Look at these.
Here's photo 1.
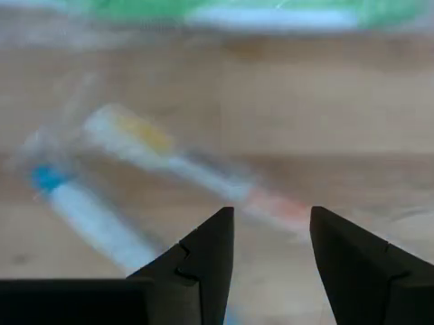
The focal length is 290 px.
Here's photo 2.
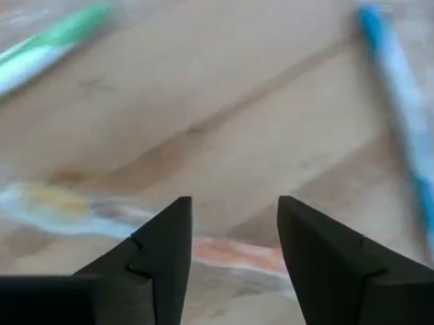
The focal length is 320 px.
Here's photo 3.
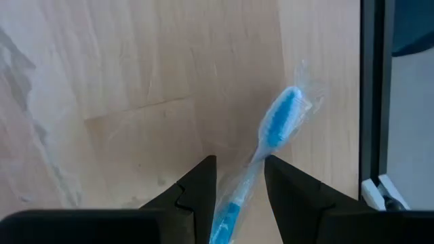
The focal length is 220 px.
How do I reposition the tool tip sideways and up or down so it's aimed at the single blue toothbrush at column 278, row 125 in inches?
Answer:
0.8 in right / 0.7 in up
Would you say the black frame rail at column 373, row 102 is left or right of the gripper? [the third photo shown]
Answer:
right
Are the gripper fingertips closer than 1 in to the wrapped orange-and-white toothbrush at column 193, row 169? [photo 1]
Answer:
no
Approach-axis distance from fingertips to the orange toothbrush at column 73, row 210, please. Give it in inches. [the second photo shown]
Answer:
approx. 0.7 in
